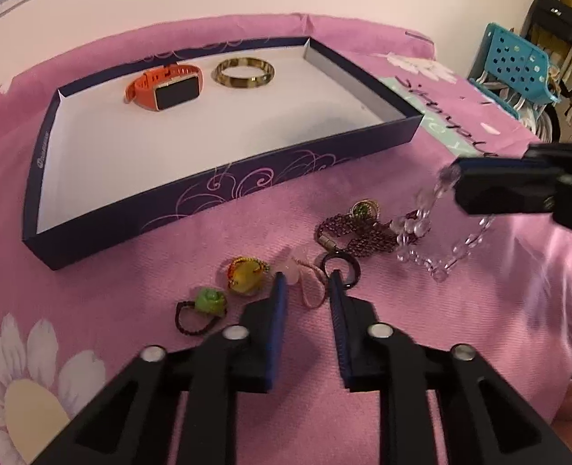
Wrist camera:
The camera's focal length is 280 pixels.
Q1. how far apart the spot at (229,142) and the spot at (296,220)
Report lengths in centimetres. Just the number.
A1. 7.9

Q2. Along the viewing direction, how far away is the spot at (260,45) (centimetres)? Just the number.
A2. 25.7

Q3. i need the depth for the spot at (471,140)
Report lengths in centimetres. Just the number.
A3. 25.0

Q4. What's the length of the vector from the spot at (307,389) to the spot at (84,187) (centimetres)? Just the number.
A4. 18.1

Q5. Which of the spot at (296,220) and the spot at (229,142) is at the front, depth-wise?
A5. spot at (296,220)

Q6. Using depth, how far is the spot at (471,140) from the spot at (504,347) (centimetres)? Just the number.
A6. 23.4

